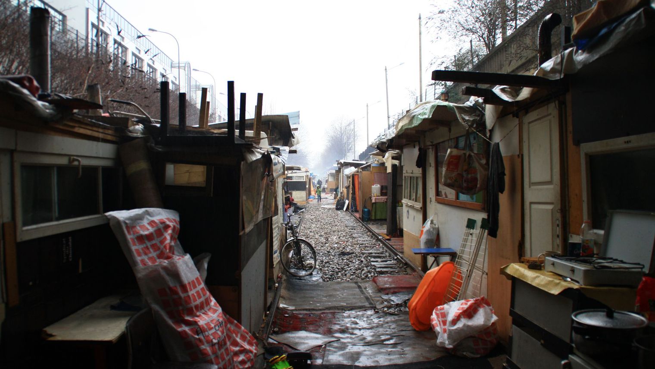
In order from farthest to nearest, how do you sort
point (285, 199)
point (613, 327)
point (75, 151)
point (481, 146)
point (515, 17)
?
point (285, 199) > point (515, 17) > point (481, 146) > point (75, 151) > point (613, 327)

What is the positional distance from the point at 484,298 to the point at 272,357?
121 inches

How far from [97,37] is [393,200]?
1532cm

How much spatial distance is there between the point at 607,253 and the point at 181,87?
33965mm

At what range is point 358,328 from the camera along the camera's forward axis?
6730 millimetres

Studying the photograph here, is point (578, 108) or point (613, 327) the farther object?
point (578, 108)

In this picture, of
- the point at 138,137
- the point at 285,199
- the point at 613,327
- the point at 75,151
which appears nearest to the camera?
the point at 613,327

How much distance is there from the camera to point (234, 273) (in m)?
4.79

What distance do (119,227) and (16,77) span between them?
1347mm

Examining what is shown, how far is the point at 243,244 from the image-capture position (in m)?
4.95

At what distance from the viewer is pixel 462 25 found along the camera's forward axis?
13383mm

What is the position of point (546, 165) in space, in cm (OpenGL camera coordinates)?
(270, 23, -466)

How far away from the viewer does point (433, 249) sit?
8.05 m

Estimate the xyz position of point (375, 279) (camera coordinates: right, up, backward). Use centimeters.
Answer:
(125, -246, -980)

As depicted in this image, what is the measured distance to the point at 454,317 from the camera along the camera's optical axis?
17.4 ft

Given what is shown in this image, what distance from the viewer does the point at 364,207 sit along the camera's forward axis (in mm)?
22875

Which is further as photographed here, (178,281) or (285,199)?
(285,199)

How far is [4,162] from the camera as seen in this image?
266 centimetres

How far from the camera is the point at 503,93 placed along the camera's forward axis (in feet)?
16.4

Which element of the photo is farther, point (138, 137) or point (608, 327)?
point (138, 137)

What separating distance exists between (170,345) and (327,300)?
5.29 metres

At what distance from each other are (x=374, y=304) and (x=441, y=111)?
4.18 m

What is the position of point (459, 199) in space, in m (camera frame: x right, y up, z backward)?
(2.63, -0.29, -7.57)
